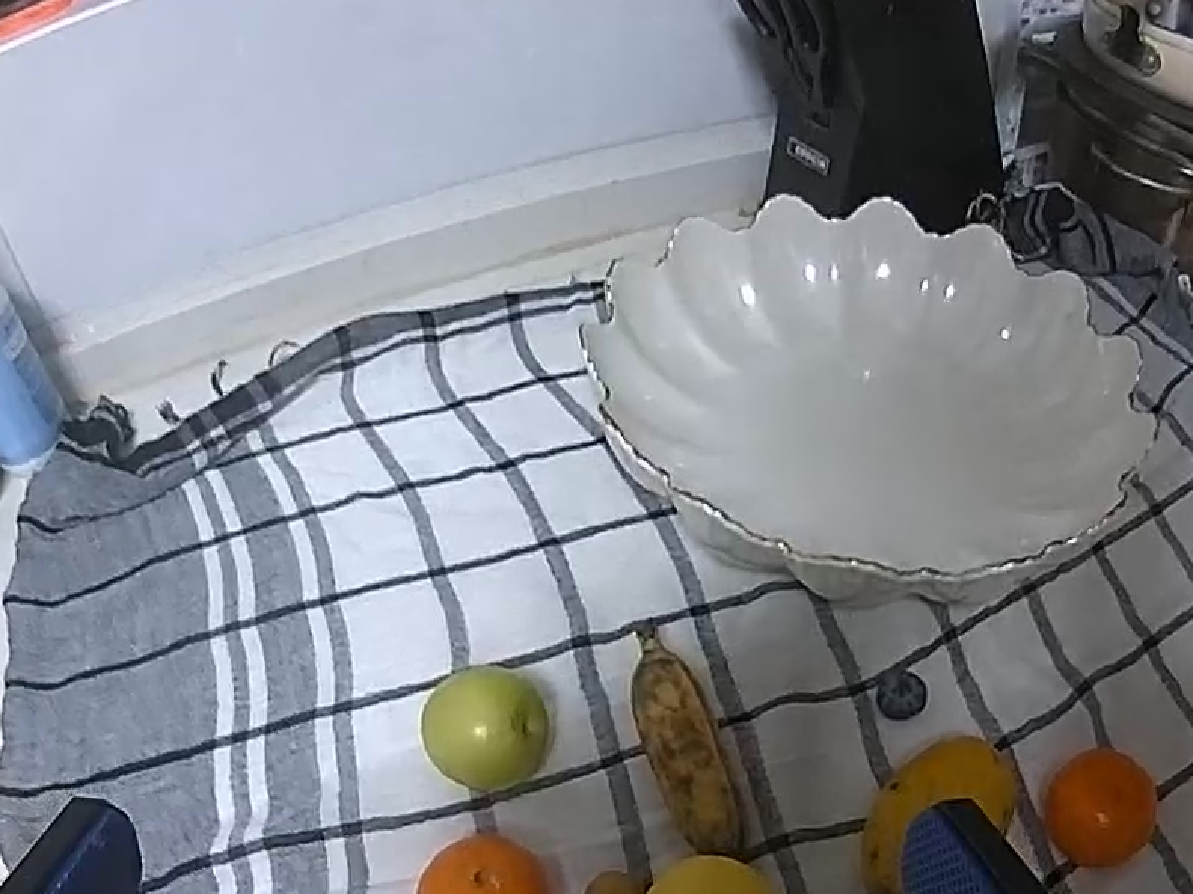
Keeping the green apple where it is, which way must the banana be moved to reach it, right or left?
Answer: left
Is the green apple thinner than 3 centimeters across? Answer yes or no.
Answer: no
